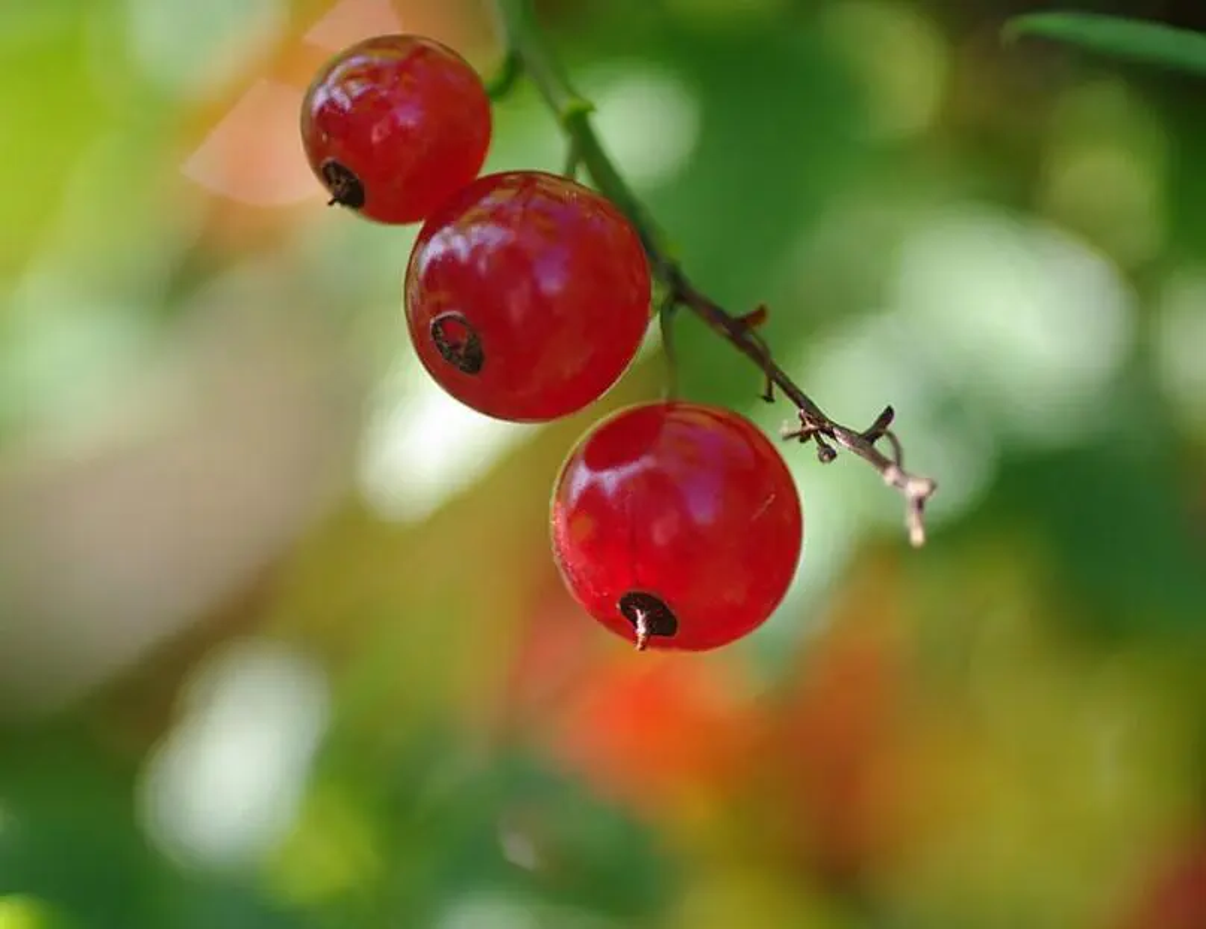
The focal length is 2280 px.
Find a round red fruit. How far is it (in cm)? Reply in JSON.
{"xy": [678, 526], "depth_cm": 8.1}
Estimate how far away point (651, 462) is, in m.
0.082
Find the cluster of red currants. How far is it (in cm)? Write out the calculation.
Pixel: (557, 350)
Opposite edges: (347, 50), (754, 628)
Apparent size = sqrt((754 - 347)^2 + (628 - 50)^2) = 707 px
True size ≈ 2.5 cm
Distance from the camera = focal length * true size / apparent size = 2280 * 2.5 / 707 = 8.1 cm
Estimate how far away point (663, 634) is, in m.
0.082
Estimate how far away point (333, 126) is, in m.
0.088
